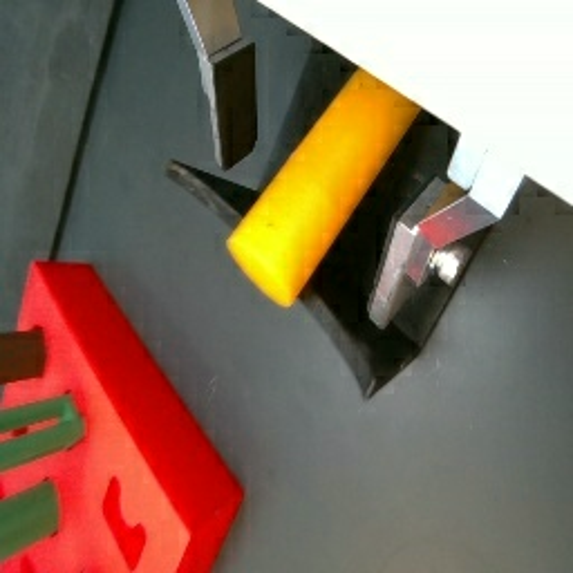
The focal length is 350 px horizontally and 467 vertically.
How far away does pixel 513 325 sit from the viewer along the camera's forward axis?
15.4 centimetres

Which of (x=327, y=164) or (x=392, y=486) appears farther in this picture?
(x=392, y=486)

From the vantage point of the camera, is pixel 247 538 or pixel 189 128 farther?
pixel 189 128

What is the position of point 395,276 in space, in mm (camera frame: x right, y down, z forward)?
(39, -3, 119)

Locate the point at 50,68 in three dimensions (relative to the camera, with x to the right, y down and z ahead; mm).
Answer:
(-206, -149, 312)

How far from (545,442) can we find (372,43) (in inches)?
5.84

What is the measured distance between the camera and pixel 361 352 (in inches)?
4.86

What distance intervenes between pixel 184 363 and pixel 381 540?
0.162m

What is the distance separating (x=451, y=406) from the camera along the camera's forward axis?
0.553 ft

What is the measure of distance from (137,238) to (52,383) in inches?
4.35

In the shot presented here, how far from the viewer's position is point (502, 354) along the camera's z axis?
0.157m

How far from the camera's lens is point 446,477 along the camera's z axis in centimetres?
17.0

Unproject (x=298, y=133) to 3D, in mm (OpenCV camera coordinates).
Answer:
(11, -69, 205)

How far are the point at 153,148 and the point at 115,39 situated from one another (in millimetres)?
99

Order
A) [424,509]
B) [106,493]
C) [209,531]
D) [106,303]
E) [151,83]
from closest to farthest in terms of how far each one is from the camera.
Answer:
[424,509] < [209,531] < [106,493] < [151,83] < [106,303]

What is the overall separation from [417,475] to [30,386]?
1.026 feet

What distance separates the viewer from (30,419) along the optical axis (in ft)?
0.783

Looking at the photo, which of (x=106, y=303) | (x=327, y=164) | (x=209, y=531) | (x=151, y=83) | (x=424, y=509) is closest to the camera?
(x=327, y=164)

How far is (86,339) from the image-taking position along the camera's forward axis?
26.6 centimetres

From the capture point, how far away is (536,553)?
0.151 metres

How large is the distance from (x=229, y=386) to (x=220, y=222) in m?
0.086

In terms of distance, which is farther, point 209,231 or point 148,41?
point 148,41

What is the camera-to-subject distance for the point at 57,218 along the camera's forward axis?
1.170ft
